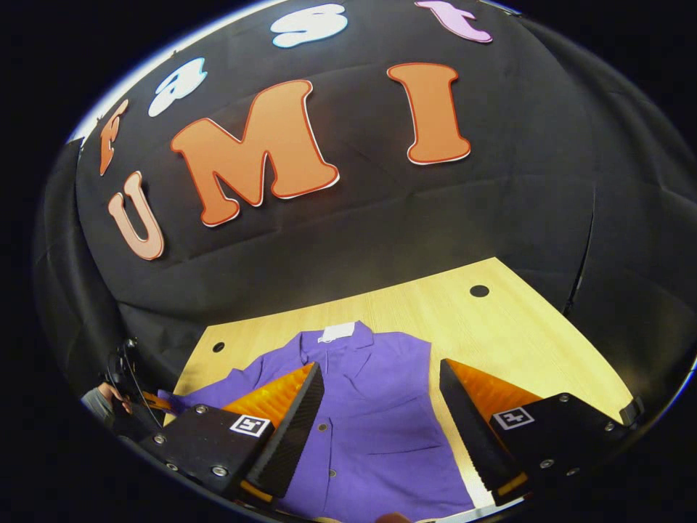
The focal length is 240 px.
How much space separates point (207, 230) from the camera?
1.677ft

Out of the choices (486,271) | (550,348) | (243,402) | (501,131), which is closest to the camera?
(243,402)

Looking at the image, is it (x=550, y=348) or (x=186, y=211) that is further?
(x=186, y=211)

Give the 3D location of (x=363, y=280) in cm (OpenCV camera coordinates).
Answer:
(4.3, 6.1, 68.1)

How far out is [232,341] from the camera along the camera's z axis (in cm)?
66.0

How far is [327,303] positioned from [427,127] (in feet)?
2.05

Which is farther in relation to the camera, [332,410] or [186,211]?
[186,211]

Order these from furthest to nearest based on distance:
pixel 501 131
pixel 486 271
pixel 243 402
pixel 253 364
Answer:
pixel 486 271 → pixel 253 364 → pixel 501 131 → pixel 243 402

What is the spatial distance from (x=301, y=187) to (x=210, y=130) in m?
0.27

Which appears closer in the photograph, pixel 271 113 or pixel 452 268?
pixel 271 113

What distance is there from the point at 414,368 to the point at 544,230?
62.4 cm

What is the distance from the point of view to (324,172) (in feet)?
1.49

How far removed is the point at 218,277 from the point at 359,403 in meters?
0.53

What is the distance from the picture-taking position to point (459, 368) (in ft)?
0.38

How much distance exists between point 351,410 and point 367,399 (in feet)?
0.13

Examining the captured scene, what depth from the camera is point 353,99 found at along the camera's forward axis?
352 mm

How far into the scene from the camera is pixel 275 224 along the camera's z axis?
20.71 inches

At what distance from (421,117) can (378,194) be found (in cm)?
22.1

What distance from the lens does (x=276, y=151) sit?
1.346 ft

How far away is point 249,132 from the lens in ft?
1.23

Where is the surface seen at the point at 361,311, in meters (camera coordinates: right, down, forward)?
(0.037, 0.162, 0.645)

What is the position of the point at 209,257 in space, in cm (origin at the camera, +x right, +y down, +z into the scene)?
(-38.6, -1.5, 56.4)

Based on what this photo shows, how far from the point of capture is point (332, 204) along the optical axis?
50.8cm
